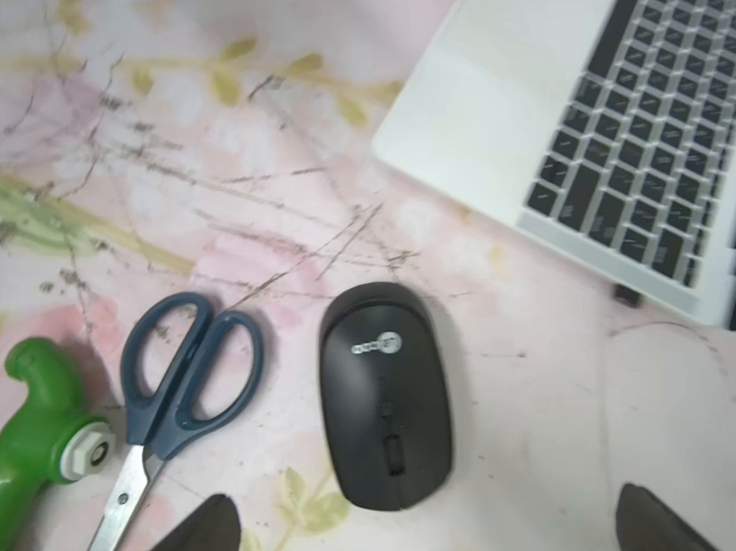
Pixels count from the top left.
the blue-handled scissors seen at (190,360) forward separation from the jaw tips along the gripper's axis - 98 mm
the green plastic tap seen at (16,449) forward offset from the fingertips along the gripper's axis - 59 mm
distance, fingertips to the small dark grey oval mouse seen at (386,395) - 89 mm
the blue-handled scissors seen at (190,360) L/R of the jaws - left
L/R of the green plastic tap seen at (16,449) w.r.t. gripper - left
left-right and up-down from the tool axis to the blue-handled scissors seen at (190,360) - 115 mm to the left, then 33 mm down
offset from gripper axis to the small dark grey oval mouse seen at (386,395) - 18 mm to the left, then 36 mm down
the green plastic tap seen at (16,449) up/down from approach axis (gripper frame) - 47 mm down
